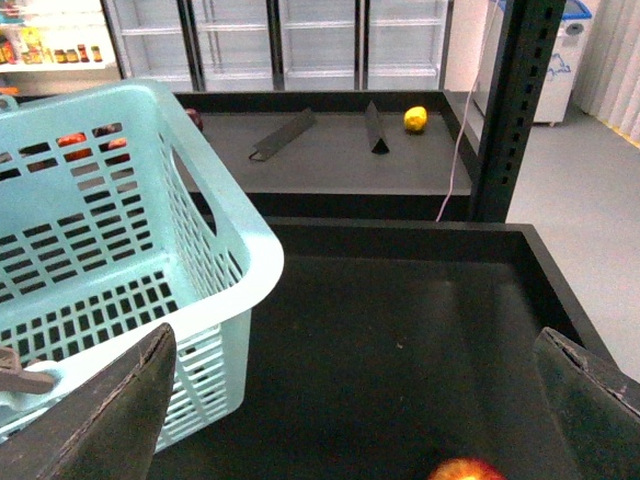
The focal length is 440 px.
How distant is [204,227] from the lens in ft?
1.037

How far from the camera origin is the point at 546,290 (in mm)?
646

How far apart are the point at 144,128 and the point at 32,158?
96 millimetres

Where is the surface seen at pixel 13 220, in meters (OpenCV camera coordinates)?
(-0.277, -0.017, 0.390)

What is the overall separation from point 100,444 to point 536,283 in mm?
717

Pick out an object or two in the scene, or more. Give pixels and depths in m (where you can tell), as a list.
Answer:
- small yellow fruit [414, 120]: 1.319 m
- grey floor [582, 206]
- black perforated upright post [522, 86]: 0.643 m

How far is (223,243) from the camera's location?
282 millimetres

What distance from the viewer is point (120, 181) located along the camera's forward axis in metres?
0.416

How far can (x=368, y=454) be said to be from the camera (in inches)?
19.47

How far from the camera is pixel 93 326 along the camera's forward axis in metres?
0.433

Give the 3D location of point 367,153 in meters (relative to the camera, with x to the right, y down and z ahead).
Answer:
(0.131, -0.237, 1.207)

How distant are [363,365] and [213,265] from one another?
0.349 m

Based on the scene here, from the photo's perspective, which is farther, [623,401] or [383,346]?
[383,346]

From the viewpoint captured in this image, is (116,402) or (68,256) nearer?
(116,402)

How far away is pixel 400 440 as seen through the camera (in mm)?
509

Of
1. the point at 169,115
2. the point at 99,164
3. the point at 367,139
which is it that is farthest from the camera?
the point at 367,139

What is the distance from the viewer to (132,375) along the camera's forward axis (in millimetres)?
79
